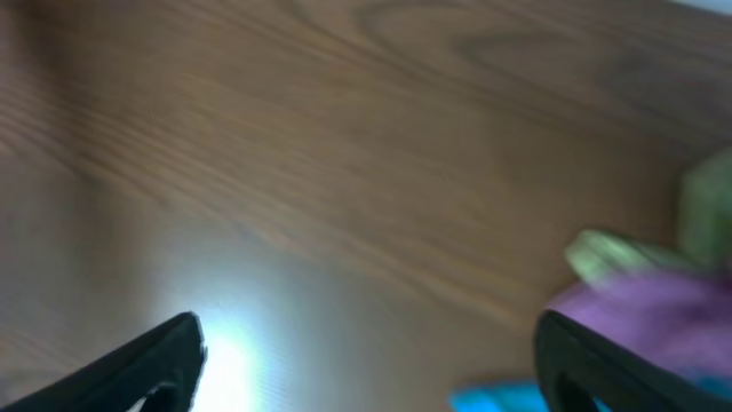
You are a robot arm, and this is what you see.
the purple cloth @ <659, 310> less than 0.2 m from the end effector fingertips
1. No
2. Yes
1. No
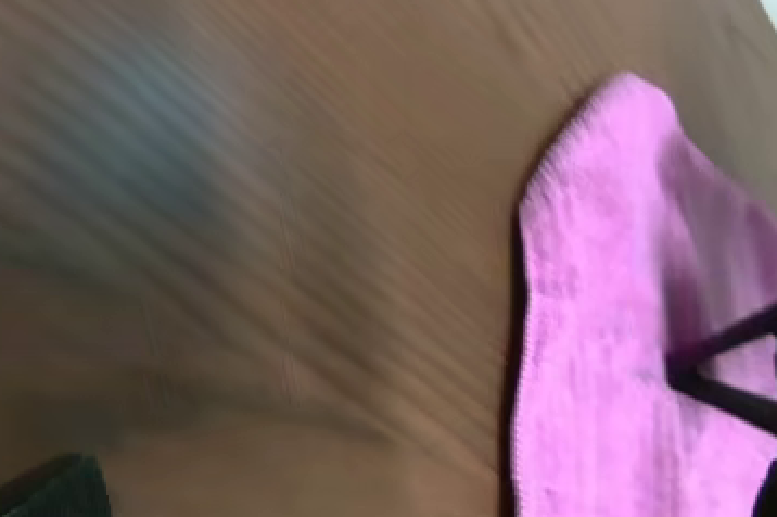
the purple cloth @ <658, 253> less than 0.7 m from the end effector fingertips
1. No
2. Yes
2. Yes
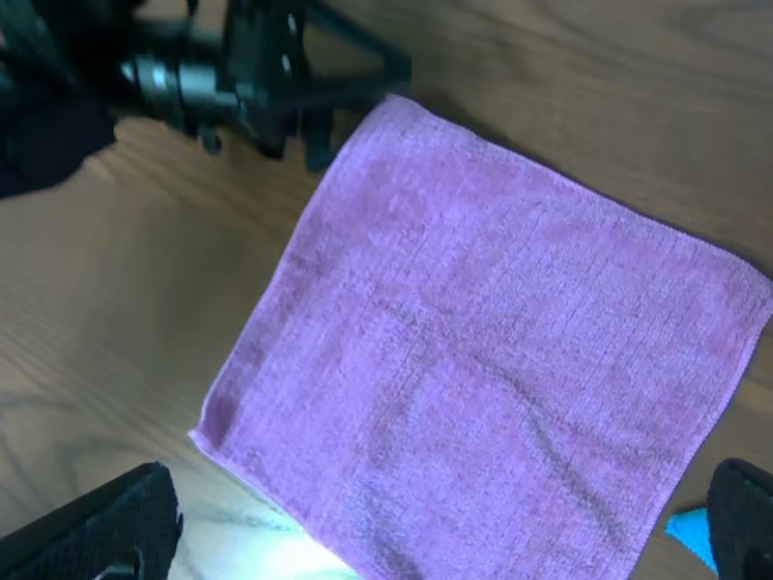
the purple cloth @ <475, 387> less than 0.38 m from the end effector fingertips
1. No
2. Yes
2. Yes
